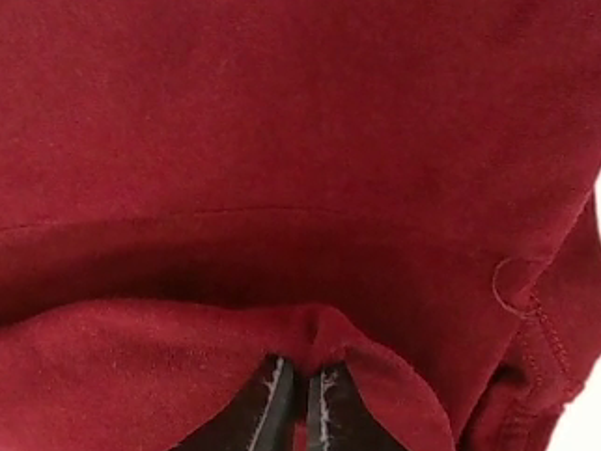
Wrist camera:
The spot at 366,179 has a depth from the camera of 16.4cm.
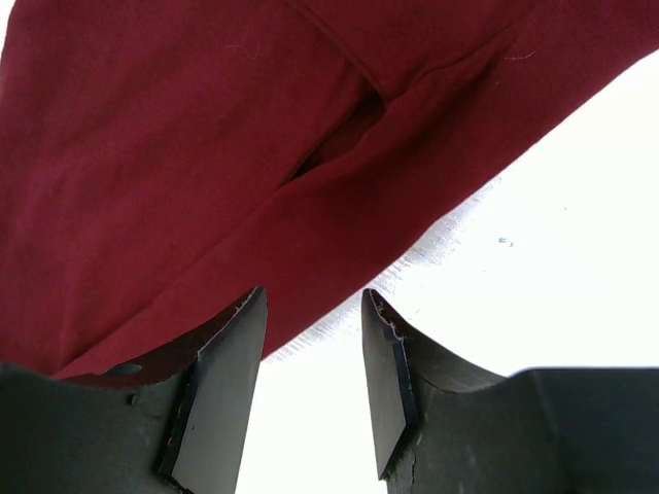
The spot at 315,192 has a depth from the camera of 18.9cm.
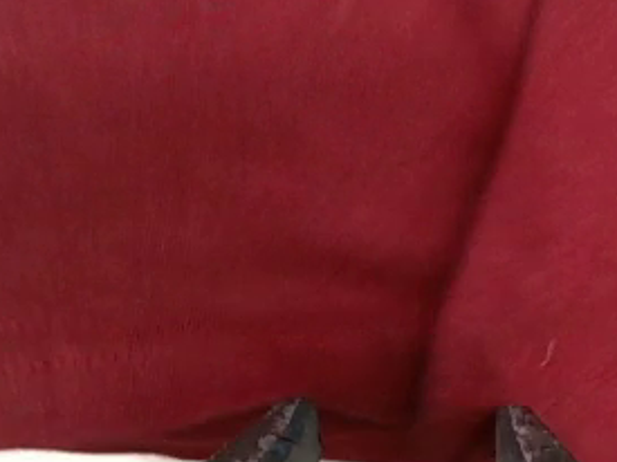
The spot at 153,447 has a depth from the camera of 16.8cm.
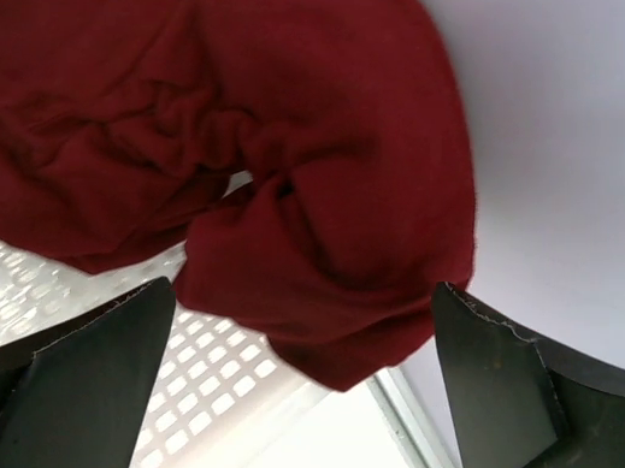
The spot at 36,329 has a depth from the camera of 22.8cm.
